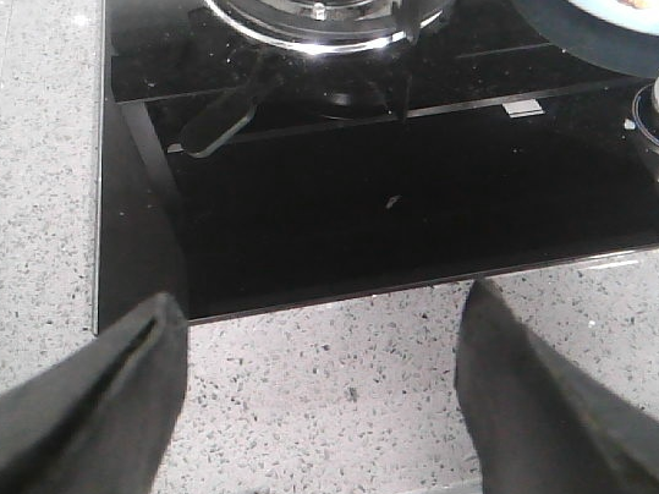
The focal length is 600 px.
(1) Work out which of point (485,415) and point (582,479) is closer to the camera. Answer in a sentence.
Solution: That would be point (582,479).
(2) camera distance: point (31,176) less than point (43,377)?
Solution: no
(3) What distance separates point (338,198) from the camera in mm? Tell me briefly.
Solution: 307 millimetres, roughly.
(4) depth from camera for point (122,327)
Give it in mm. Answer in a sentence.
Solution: Its depth is about 99 millimetres.
